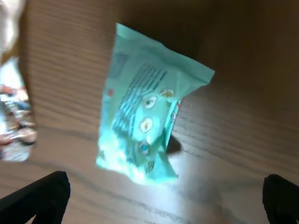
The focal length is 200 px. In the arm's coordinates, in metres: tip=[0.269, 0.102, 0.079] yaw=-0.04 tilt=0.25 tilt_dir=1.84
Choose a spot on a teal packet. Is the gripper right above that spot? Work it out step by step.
Teal packet: pixel (145, 118)
Going straight down, the gripper lands at: (171, 131)
Error right in the image ≈ -0.020 m
Error up in the image ≈ 0.015 m
Image right, in the arm's axes = (cos(yaw), sin(yaw)) = (cos(-0.04), sin(-0.04)) = (0.999, -0.040)
Image up, in the arm's axes = (-sin(yaw), cos(yaw)) = (0.040, 0.999)
Move = error right × image right + error up × image up = -0.020 × (0.999, -0.040) + 0.015 × (0.040, 0.999) = (-0.019, 0.016) m
Goal = tip + move = (0.269, 0.102) + (-0.019, 0.016) = (0.250, 0.118) m
Length of the move = √((-0.019)² + 0.016²) = 0.025 m
Lined up (within 0.02 m)? 0.025 ≥ 0.02, so no
